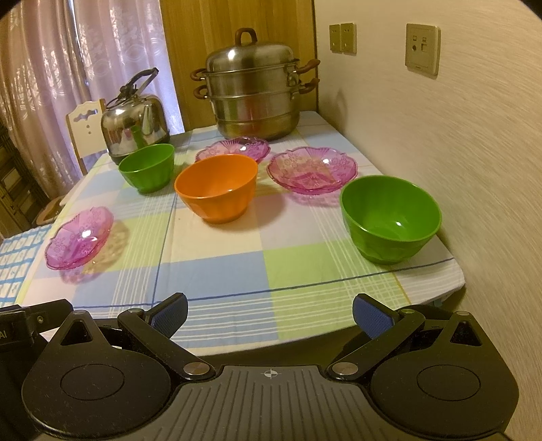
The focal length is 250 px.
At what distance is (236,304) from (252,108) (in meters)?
0.511

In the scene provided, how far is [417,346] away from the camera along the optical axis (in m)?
0.074

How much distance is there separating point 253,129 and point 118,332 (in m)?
0.661

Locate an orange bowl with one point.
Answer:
(217, 189)

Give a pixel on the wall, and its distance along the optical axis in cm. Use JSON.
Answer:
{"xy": [474, 135], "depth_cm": 24.3}

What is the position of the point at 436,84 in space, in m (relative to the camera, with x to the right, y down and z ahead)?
(0.264, -0.236, 0.285)

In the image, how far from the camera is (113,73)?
1.252 meters

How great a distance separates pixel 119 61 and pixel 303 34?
135.7 cm

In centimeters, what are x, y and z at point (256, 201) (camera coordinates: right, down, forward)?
(-2.6, -6.0, 48.8)

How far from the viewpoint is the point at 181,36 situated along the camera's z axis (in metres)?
0.622

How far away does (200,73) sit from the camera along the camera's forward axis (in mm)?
696

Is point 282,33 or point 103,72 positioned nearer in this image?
point 282,33

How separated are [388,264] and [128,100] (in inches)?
32.02

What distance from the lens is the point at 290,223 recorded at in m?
0.431

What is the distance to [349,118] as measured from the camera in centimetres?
65.2

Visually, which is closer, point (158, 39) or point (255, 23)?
point (255, 23)

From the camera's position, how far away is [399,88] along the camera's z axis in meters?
0.383

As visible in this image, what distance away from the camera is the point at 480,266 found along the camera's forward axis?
0.896ft
